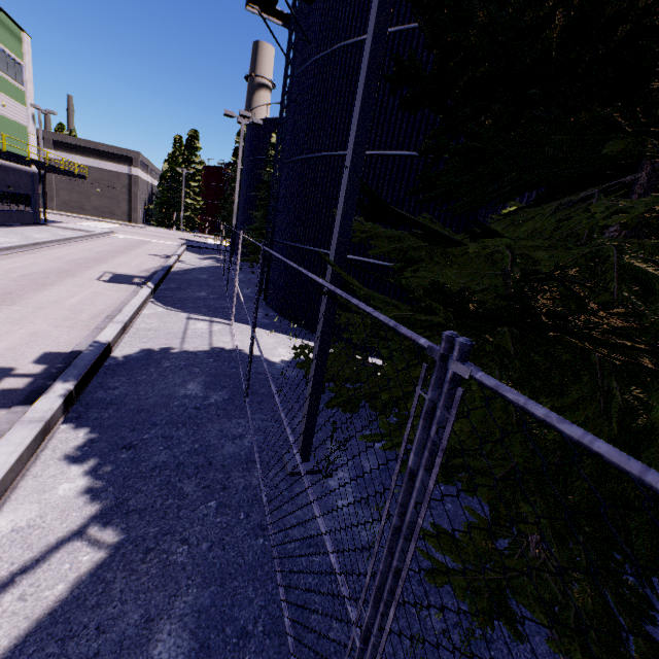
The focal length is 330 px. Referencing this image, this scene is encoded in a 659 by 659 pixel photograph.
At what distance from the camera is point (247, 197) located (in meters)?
31.2

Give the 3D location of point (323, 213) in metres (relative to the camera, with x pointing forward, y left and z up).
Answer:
(11.27, 0.19, 3.96)

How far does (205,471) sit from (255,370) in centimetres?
352

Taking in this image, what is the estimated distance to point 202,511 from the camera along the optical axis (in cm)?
404

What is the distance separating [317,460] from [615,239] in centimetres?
463

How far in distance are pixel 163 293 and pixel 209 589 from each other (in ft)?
46.7

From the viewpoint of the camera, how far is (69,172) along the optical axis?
29.9 metres

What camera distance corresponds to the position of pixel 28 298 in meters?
10.8

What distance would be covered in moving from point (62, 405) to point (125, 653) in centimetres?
412

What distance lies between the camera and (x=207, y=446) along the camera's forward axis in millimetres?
5281

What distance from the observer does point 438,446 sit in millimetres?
1268

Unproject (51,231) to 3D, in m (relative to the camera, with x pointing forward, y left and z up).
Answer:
(28.14, 23.70, 8.40)

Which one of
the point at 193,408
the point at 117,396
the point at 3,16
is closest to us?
the point at 193,408

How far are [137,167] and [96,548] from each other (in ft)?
203

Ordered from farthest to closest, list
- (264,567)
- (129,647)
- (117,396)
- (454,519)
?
(117,396) → (454,519) → (264,567) → (129,647)

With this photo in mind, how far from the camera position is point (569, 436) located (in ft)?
2.66

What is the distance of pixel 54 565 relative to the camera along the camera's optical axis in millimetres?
3451

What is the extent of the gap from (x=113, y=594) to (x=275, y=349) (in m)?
7.01

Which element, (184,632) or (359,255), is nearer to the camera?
(184,632)

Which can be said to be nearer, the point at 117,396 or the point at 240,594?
the point at 240,594

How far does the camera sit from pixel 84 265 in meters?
17.3

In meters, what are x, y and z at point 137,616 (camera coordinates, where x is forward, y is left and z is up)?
(2.90, 1.69, -2.53)

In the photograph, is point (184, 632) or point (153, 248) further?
point (153, 248)
